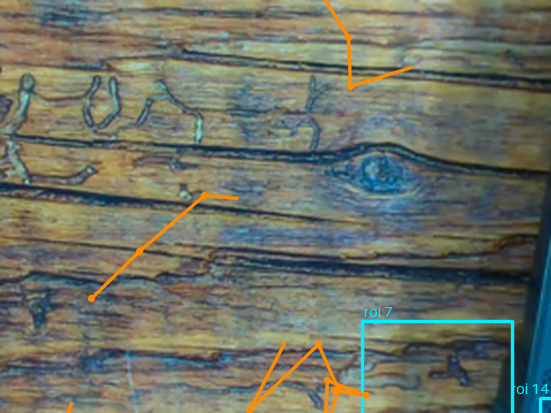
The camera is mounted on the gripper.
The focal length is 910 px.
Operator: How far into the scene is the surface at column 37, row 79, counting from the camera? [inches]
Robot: roughly 17.1 inches
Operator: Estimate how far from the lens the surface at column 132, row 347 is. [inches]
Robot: roughly 17.4 inches
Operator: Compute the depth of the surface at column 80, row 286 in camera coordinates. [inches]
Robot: roughly 17.3 inches
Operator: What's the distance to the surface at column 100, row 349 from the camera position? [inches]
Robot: roughly 17.3 inches
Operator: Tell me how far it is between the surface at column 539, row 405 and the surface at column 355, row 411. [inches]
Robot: roughly 3.5 inches
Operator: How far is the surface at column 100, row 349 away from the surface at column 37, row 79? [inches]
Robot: roughly 5.3 inches
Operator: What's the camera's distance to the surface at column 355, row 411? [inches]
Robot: roughly 18.0 inches
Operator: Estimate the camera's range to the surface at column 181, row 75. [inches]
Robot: roughly 17.5 inches
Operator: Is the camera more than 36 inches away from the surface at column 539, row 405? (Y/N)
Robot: N
